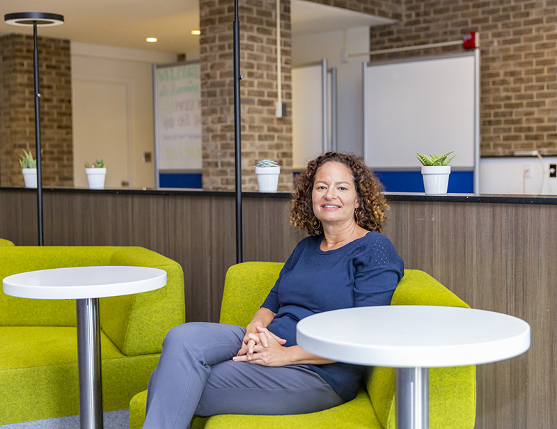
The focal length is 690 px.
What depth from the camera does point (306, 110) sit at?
642 centimetres

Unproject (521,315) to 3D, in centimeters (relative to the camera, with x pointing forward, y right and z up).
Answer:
(230, 81, -34)

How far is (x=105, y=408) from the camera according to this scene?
270 cm

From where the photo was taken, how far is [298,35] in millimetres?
7367

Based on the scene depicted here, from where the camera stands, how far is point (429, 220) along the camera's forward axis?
254cm

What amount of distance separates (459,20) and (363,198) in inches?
182

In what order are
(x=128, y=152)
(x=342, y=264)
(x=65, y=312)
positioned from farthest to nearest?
(x=128, y=152) → (x=65, y=312) → (x=342, y=264)

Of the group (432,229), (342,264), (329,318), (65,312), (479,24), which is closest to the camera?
(329,318)

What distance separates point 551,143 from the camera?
5.76m

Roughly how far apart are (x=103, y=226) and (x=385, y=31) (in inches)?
155

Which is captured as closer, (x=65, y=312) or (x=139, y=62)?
(x=65, y=312)

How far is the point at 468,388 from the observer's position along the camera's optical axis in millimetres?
1771

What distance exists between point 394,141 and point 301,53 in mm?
1824

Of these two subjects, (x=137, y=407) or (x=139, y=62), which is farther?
(x=139, y=62)

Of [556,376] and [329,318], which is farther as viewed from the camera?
[556,376]

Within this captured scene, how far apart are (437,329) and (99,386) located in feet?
4.36

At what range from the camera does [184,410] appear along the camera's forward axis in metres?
1.87

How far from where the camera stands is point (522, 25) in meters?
5.93

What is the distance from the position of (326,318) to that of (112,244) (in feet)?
8.83

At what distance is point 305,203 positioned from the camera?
2.37m

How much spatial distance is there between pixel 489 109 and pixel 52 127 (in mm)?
4594

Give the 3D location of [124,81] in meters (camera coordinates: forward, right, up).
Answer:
(8.62, -1.93, 1.67)

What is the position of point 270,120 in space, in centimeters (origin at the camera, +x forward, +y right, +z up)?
(550, -6, 75)
